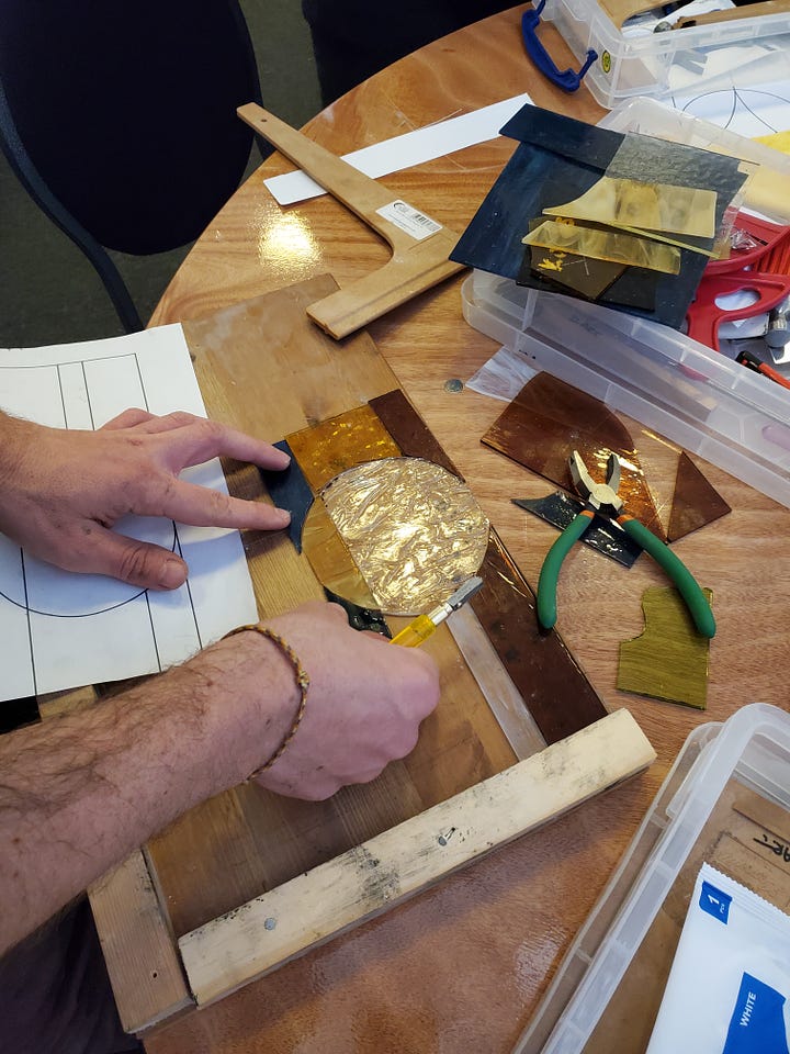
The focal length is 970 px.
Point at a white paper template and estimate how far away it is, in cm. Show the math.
Pixel: (407, 149)
Edge pixels: (273, 195), (530, 103)
Size in the image = √((530 - 273)² + (195 - 103)²) = 273 px
Actual size ≈ 27.9 cm
Depth = focal length · actual size / size in the image = 970 · 27.9 / 273 = 99.1 cm
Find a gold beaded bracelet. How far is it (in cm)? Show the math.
Pixel: (298, 683)
Edge pixels: (272, 629), (281, 755)
Size in the image = √((281 - 272)² + (755 - 629)²) = 126 px
Actual size ≈ 8.1 cm
Depth = focal length · actual size / size in the image = 970 · 8.1 / 126 = 62.4 cm
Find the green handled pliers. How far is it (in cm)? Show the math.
Pixel: (632, 527)
Edge pixels: (575, 518), (713, 619)
Size in the image = √((713 - 575)² + (619 - 518)²) = 171 px
Actual size ≈ 12.7 cm
Depth = focal length · actual size / size in the image = 970 · 12.7 / 171 = 72.0 cm
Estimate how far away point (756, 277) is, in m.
0.79
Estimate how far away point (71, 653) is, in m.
0.70
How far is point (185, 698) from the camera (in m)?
0.60
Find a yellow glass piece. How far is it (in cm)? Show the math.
Pixel: (407, 530)
Edge pixels: (348, 469), (458, 585)
Size in the image = √((458 - 348)² + (585 - 469)²) = 160 px
Actual size ≈ 12.5 cm
Depth = focal length · actual size / size in the image = 970 · 12.5 / 160 = 75.8 cm
